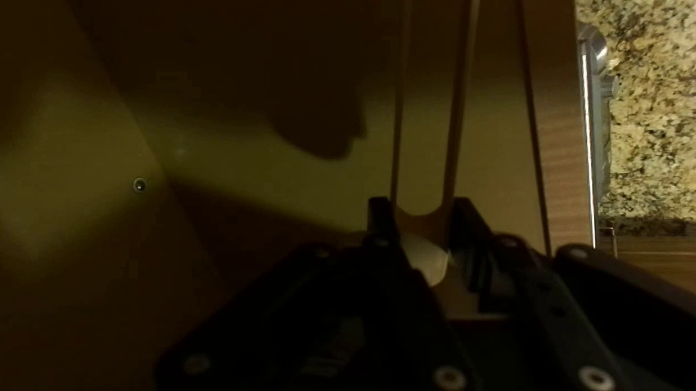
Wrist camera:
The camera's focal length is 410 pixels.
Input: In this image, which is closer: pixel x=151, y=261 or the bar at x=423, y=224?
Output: the bar at x=423, y=224
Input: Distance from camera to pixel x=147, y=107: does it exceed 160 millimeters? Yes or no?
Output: yes
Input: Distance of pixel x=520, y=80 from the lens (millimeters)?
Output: 185 millimeters
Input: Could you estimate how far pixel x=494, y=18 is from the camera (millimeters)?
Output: 175 millimeters
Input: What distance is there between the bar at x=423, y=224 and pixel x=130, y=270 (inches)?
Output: 9.0 inches
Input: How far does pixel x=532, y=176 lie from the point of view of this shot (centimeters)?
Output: 20.6 centimeters
